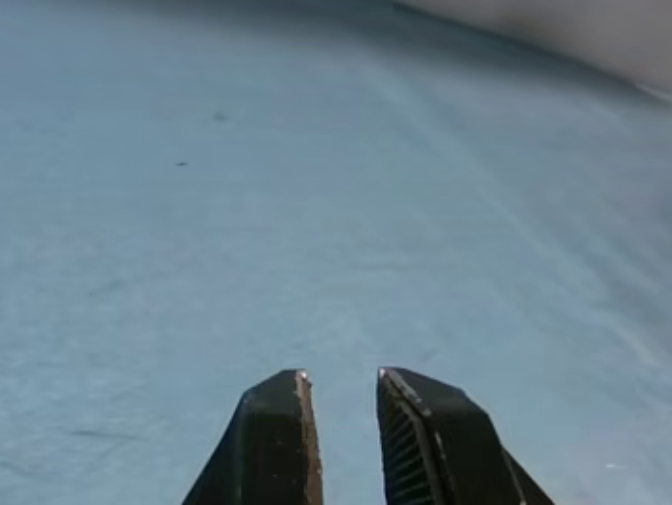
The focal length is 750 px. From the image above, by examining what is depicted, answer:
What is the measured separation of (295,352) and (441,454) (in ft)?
0.540

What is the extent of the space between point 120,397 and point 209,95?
196 millimetres

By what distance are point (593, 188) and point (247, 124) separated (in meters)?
0.252

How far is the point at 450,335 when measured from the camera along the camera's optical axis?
0.288 metres

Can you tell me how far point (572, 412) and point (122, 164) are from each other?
192 mm

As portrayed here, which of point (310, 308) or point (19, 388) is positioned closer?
point (19, 388)

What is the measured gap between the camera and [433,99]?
48.5 cm

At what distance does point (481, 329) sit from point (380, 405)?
0.694 ft

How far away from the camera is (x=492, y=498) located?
7.0cm

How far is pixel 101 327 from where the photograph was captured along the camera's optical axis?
204mm

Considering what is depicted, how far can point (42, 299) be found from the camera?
20.2cm

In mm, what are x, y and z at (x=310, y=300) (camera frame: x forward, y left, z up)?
(262, 10, -18)

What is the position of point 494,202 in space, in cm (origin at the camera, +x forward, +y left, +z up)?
(40.7, -8.2, 2.5)

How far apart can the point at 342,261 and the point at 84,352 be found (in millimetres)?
123

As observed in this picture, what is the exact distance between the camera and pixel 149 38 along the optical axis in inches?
14.53

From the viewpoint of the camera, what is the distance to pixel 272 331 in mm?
240

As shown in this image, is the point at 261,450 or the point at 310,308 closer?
the point at 261,450

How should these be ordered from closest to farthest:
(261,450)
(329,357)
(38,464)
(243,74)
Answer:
(261,450), (38,464), (329,357), (243,74)

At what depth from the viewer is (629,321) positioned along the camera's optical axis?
0.372 m

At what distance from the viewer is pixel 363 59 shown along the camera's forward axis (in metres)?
0.480

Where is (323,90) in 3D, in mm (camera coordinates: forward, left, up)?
(418, 8, 87)

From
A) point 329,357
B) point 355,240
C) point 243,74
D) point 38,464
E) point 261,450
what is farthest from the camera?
point 243,74
